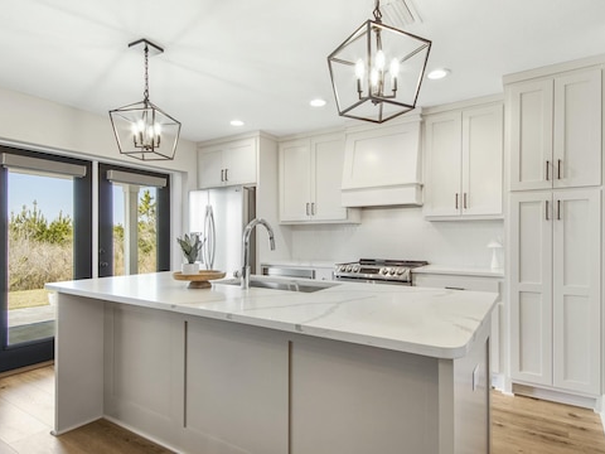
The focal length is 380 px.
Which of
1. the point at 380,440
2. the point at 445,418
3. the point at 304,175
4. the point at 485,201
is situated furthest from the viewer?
the point at 304,175

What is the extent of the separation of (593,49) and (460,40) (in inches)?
36.4

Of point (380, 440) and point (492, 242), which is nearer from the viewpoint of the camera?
point (380, 440)

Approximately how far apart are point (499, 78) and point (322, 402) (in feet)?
8.96

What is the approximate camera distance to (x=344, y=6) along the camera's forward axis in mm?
2007

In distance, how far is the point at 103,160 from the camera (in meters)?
3.97

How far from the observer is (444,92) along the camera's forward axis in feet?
10.5

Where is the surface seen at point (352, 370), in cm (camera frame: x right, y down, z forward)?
(20, 57, 150)

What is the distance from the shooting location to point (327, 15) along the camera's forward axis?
6.87 feet

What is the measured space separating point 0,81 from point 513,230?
13.5ft

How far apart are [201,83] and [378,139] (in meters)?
1.78

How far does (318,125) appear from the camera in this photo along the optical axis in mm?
4200

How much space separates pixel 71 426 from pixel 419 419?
7.12ft

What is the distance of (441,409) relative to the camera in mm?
1151

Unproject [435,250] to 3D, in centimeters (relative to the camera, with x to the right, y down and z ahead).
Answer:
(136, 24, 384)

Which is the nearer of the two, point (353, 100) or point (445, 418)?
point (445, 418)

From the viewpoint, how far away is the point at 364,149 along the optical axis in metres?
3.91

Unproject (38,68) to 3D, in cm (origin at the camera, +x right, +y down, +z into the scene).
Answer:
(-191, -114, 278)

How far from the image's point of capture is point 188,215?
4.75 metres

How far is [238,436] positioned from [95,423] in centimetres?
121

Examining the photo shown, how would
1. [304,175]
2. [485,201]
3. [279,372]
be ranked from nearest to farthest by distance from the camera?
[279,372] → [485,201] → [304,175]

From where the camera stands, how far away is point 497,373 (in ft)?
9.73

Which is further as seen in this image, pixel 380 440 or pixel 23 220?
pixel 23 220
